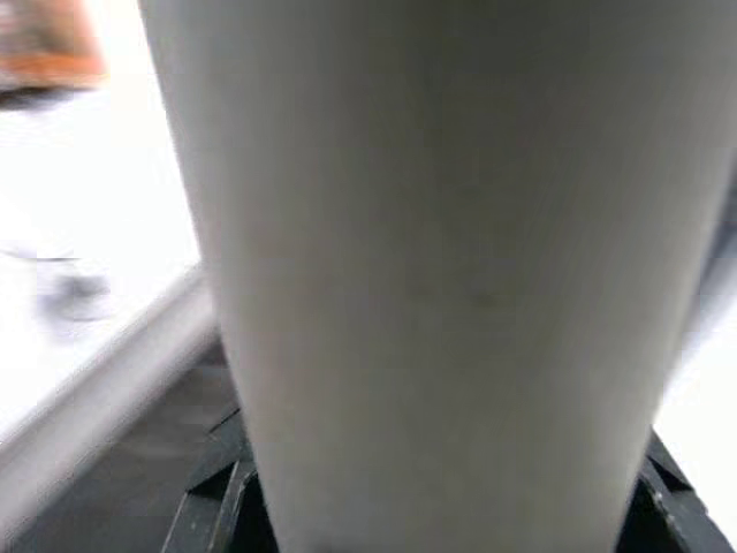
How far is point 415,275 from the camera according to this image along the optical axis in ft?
0.129

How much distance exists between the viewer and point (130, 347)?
13.30 inches

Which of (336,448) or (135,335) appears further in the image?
(135,335)

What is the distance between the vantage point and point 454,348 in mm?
42

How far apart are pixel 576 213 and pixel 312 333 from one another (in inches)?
0.99

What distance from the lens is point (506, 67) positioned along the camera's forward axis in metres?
0.032

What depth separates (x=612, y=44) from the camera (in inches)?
1.27

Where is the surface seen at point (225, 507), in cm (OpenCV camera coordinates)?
(-1.8, 3.0, 5.9)

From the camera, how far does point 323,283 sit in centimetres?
4.2

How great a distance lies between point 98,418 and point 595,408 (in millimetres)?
309

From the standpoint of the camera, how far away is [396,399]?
0.045 m

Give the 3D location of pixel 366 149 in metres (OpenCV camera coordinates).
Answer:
(0.000, -0.009, 0.035)

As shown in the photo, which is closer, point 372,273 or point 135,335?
point 372,273

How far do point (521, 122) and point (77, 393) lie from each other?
1.138ft

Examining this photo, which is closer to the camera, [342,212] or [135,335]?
[342,212]

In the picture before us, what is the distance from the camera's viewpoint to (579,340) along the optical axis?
0.043 m

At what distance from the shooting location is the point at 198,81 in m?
0.037

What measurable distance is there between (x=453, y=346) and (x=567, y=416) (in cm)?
1.6

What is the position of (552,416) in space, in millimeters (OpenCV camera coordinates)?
(18, 15, 47)

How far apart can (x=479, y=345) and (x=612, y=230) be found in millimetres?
14
